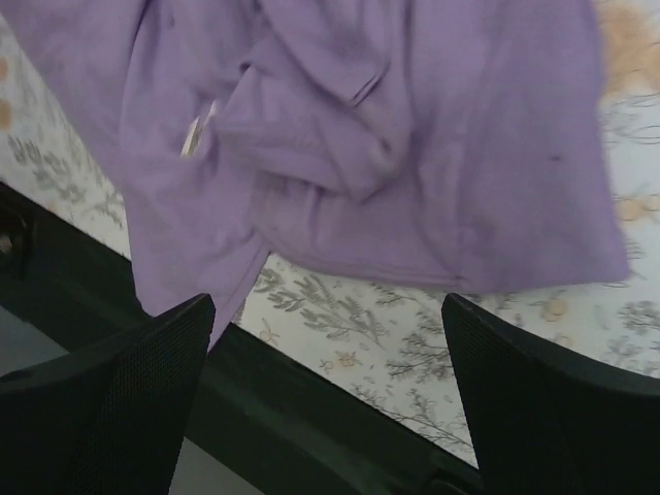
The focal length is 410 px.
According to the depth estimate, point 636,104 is 19.0 cm from the camera.
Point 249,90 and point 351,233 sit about 9.7 cm from each other.
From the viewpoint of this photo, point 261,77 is 21.8 cm away.
